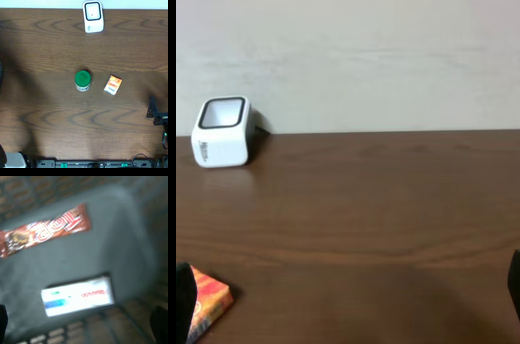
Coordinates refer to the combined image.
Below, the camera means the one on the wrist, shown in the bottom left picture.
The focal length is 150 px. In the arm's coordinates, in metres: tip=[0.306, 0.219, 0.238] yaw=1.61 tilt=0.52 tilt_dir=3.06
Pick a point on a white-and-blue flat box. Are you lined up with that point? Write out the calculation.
White-and-blue flat box: at (77, 295)
Where the gripper would land: (69, 284)
Error right in the image ~ 0.014 m
Error up in the image ~ -0.022 m
Image right, in the arm's axes = (cos(yaw), sin(yaw)) = (cos(1.61), sin(1.61)) = (-0.039, 0.999)
Image up, in the arm's axes = (-sin(yaw), cos(yaw)) = (-0.999, -0.039)
Move = error right * image right + error up * image up = 0.014 * (-0.039, 0.999) + (-0.022) * (-0.999, -0.039) = (0.021, 0.015) m
Goal = tip + move = (0.306, 0.219) + (0.021, 0.015) = (0.327, 0.234) m
Length of the move = sqrt(0.021**2 + 0.015**2) = 0.026 m
Lined up (within 0.02 m)? 0.026 >= 0.02, so no
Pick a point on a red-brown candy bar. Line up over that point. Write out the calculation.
Red-brown candy bar: at (41, 229)
Where the gripper would land: (69, 284)
Error right in the image ~ -0.059 m
Error up in the image ~ 0.109 m
Image right, in the arm's axes = (cos(yaw), sin(yaw)) = (cos(1.61), sin(1.61)) = (-0.039, 0.999)
Image up, in the arm's axes = (-sin(yaw), cos(yaw)) = (-0.999, -0.039)
Move = error right * image right + error up * image up = -0.059 * (-0.039, 0.999) + 0.109 * (-0.999, -0.039) = (-0.107, -0.063) m
Goal = tip + move = (0.306, 0.219) + (-0.107, -0.063) = (0.199, 0.156) m
Length of the move = sqrt((-0.107)**2 + (-0.063)**2) = 0.124 m
Lined up already (within 0.02 m)? 0.124 >= 0.02, so no
